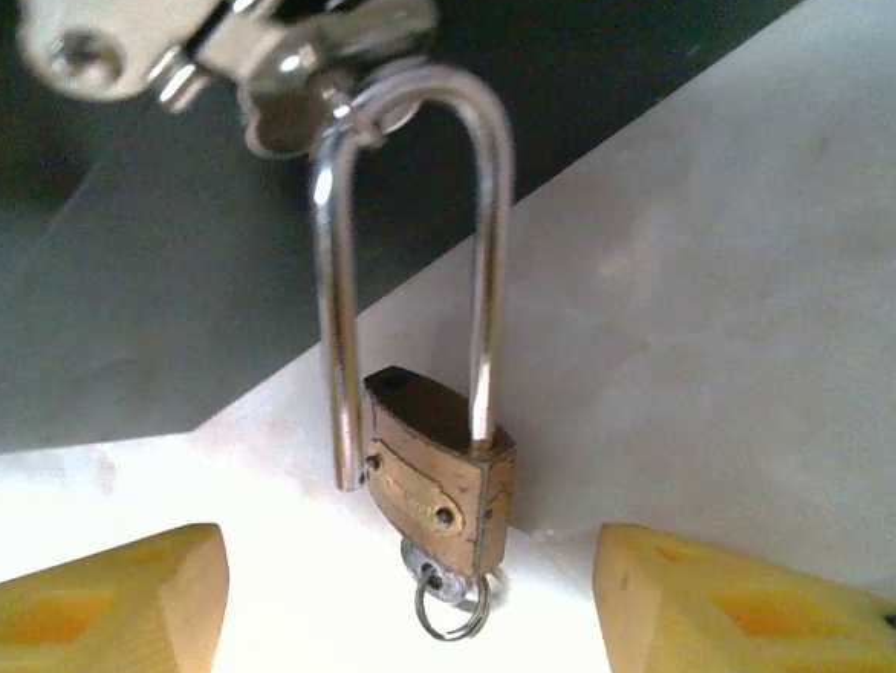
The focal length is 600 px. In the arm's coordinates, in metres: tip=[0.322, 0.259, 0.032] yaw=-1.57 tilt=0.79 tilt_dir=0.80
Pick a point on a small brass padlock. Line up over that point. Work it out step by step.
Small brass padlock: pixel (438, 474)
Where the gripper would land: (436, 544)
Gap right in the image ≈ 0.003 m
Gap up in the image ≈ 0.013 m
Image right, in the arm's axes = (cos(yaw), sin(yaw)) = (cos(-1.57), sin(-1.57)) = (0.001, -1.000)
Image up, in the arm's axes = (-sin(yaw), cos(yaw)) = (1.000, 0.001)
Move = gap right × image right + gap up × image up = 0.003 × (0.001, -1.000) + 0.013 × (1.000, 0.001) = (0.013, -0.003) m
Goal = tip + move = (0.322, 0.259) + (0.013, -0.003) = (0.335, 0.256) m
Distance to move = √(0.013² + (-0.003)²) = 0.013 m
Lined up already (within 0.02 m)? 0.013 < 0.02, so yes
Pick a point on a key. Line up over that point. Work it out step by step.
Key: pixel (445, 589)
Where the gripper would land: (436, 544)
Gap right in the image ≈ -0.008 m
Gap up in the image ≈ -0.013 m
Image right, in the arm's axes = (cos(yaw), sin(yaw)) = (cos(-1.57), sin(-1.57)) = (0.001, -1.000)
Image up, in the arm's axes = (-sin(yaw), cos(yaw)) = (1.000, 0.001)
Move = gap right × image right + gap up × image up = -0.008 × (0.001, -1.000) + (-0.013) × (1.000, 0.001) = (-0.013, 0.008) m
Goal = tip + move = (0.322, 0.259) + (-0.013, 0.008) = (0.309, 0.267) m
Distance to move = √((-0.013)² + 0.008²) = 0.015 m
Lined up already (within 0.02 m)? 0.015 < 0.02, so yes
